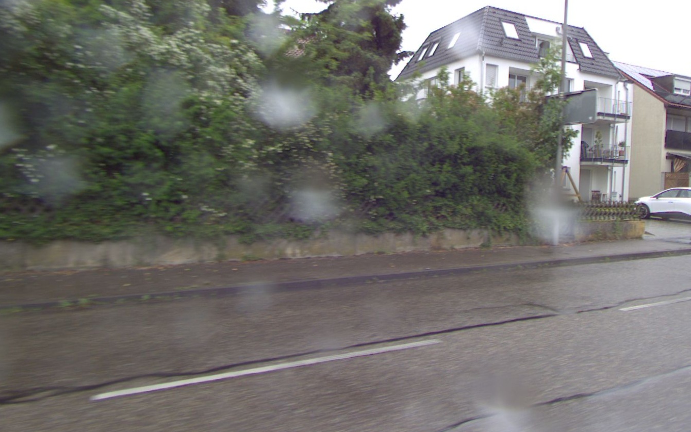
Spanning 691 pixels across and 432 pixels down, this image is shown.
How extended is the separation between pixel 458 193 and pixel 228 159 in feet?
17.1

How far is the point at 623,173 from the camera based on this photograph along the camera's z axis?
3545 centimetres

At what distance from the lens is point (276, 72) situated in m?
8.83

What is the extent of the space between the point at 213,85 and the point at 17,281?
4.26m

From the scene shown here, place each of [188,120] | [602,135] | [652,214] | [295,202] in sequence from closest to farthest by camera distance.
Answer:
[188,120] → [295,202] → [652,214] → [602,135]

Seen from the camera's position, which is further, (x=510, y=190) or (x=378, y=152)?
(x=510, y=190)

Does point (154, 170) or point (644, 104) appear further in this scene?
point (644, 104)

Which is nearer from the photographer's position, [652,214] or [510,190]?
[510,190]

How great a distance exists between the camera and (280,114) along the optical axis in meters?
9.56

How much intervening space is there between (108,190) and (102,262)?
1117 millimetres

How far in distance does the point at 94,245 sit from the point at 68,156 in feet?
4.60

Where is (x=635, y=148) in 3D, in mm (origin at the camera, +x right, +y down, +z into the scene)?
(21027, -4668, 34706)

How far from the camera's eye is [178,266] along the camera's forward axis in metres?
8.77

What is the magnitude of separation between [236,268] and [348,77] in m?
9.36

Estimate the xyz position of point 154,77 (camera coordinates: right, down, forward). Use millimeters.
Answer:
(-3211, -2274, 8909)

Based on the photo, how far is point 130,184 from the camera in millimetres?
8984

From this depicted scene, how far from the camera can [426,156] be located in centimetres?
1120

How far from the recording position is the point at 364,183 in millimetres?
10546

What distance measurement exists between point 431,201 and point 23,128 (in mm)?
7567

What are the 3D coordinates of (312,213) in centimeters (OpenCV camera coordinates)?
(-62, -5, 1015)

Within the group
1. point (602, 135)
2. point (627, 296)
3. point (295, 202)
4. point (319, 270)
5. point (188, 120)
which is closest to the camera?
point (627, 296)

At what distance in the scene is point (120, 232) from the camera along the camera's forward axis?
8.75 meters

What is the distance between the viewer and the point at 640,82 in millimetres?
34297
